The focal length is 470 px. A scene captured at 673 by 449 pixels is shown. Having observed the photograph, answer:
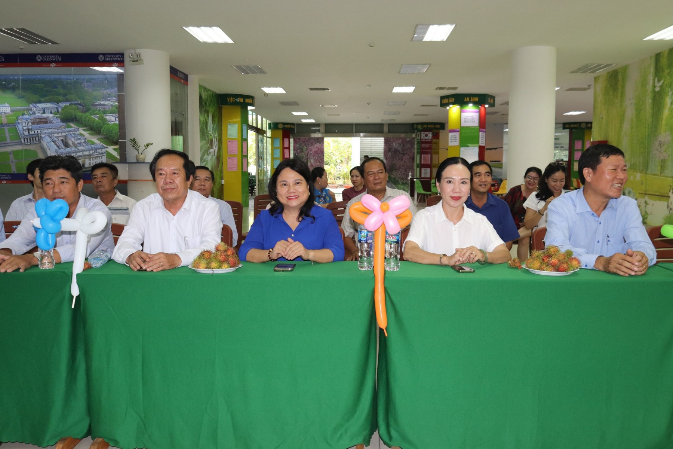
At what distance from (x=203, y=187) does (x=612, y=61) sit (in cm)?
923

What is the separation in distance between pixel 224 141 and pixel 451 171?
495 inches

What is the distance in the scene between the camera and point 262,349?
2.01 m

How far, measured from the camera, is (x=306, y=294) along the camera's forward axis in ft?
6.53

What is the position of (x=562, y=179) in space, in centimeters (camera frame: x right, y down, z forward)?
(237, -47, 494)

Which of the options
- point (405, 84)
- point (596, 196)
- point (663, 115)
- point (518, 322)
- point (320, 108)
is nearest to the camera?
point (518, 322)

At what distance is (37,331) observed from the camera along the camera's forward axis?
2084mm

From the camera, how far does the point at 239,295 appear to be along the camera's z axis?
2.01m

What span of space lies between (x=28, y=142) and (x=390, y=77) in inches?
311

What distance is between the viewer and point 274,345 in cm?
200

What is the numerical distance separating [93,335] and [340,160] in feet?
79.6

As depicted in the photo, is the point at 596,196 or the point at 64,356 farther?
the point at 596,196

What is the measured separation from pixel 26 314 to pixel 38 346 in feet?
0.49

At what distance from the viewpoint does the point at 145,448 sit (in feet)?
6.81

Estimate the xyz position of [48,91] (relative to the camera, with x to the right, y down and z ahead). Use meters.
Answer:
(-5.64, -2.59, 9.23)

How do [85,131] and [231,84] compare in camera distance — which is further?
[231,84]

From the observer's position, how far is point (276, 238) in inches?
113

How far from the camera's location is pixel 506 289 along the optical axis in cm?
194

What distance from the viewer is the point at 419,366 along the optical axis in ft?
6.46

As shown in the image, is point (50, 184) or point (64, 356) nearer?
point (64, 356)

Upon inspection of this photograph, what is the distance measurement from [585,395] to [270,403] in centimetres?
131

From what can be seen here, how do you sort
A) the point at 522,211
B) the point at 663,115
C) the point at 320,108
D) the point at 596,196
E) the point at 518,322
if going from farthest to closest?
the point at 320,108, the point at 663,115, the point at 522,211, the point at 596,196, the point at 518,322

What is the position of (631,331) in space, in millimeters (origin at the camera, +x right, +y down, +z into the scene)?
(1196, 433, 1914)
